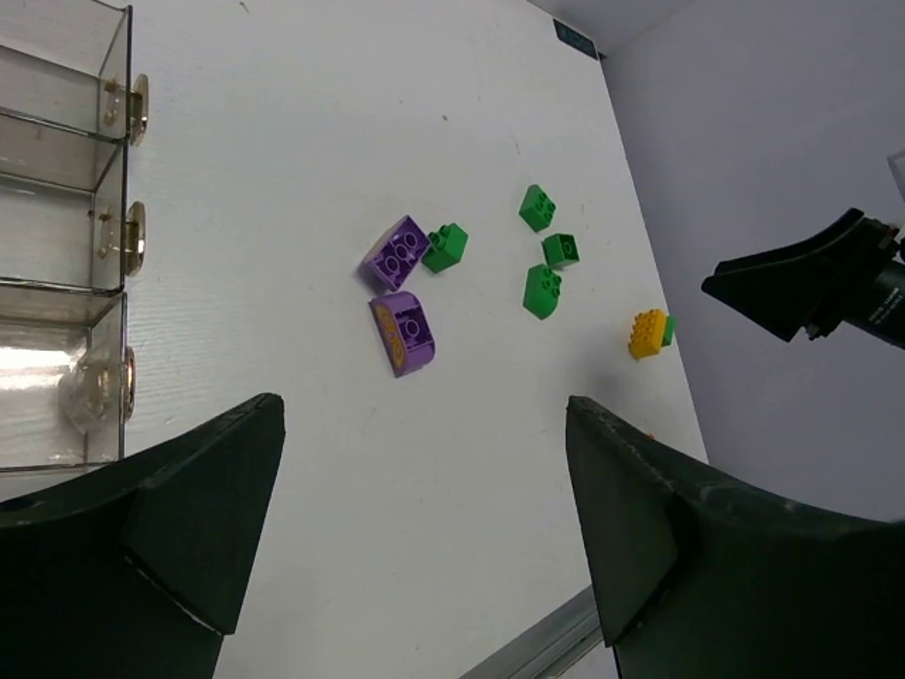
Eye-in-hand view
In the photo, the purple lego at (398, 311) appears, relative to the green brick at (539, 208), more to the left.
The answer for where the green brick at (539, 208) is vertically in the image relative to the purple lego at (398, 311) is up.
